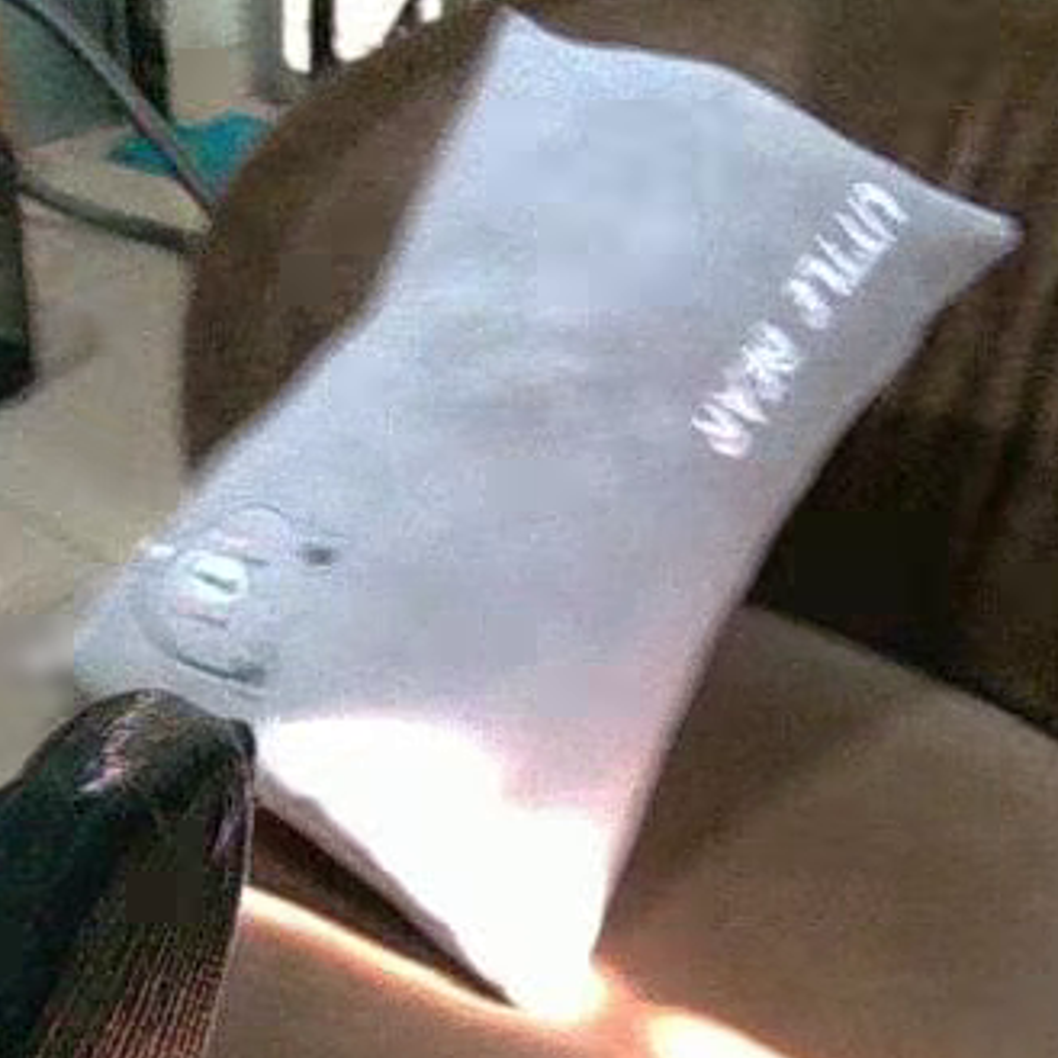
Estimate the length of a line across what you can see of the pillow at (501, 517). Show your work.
True span: about 37.3 cm
Edges: (315, 842), (749, 86)
Apparent span = sqrt((749 - 315)^2 + (842 - 86)^2) = 872 px
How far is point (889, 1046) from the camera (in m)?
0.520
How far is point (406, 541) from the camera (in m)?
0.496
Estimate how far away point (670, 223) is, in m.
0.541
